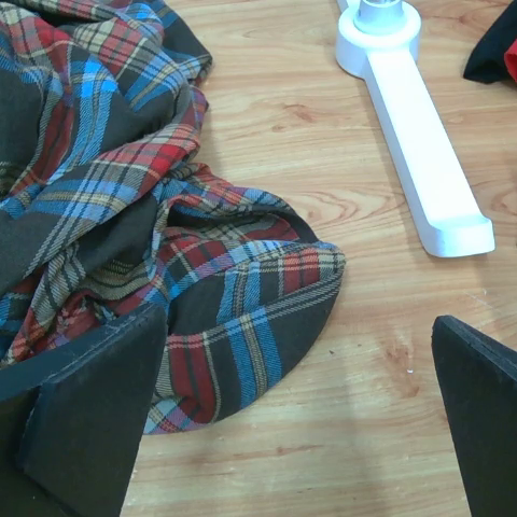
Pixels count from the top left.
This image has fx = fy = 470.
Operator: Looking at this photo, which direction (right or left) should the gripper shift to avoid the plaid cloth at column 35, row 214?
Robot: right
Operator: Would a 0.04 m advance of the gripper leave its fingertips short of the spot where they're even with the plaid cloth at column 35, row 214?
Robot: Yes.
